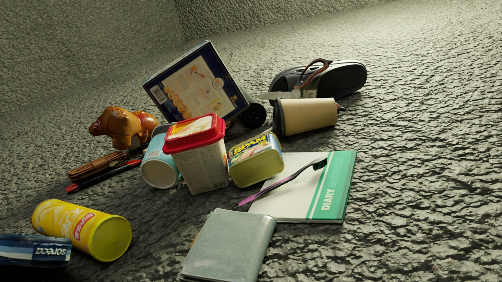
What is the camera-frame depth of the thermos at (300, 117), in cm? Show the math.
Edges: (272, 119), (337, 118)
Physical span parallel to the image plane ≈ 14.4 cm
Span in pixels = √((337 - 272)² + (119 - 118)²) = 65 px
Focal length ≈ 360 px
Distance from the camera = focal length × physical span / span in pixels = 360 × 14.4 / 65 = 79.8 cm
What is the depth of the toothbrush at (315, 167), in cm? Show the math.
Edges: (233, 206), (327, 161)
Physical span parallel to the image plane ≈ 17.5 cm
Span in pixels = √((327 - 233)² + (206 - 161)²) = 104 px
Distance from the camera = focal length × physical span / span in pixels = 360 × 17.5 / 104 = 60.6 cm
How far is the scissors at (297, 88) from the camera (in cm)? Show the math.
Edges: (259, 94), (345, 110)
Physical span parallel to the image plane ≈ 21.2 cm
Span in pixels = √((345 - 259)² + (110 - 94)²) = 87 px
Distance from the camera = focal length × physical span / span in pixels = 360 × 21.2 / 87 = 87.7 cm
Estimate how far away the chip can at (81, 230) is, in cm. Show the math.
Edges: (31, 217), (130, 243)
Physical span parallel to the image plane ≈ 17.5 cm
Span in pixels = √((130 - 31)² + (243 - 217)²) = 102 px
Distance from the camera = focal length × physical span / span in pixels = 360 × 17.5 / 102 = 61.8 cm
